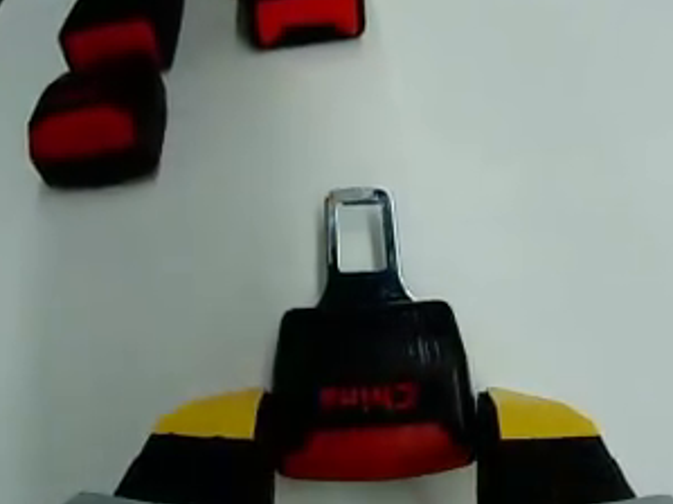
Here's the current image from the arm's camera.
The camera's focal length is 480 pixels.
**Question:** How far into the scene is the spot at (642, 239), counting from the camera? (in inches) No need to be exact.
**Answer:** 6 in.

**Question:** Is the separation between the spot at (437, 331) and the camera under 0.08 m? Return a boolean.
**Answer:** False

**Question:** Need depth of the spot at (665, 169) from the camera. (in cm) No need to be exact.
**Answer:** 17 cm.

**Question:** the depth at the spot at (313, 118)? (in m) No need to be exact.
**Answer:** 0.18 m.

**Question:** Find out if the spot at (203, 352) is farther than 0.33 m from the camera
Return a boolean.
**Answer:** False

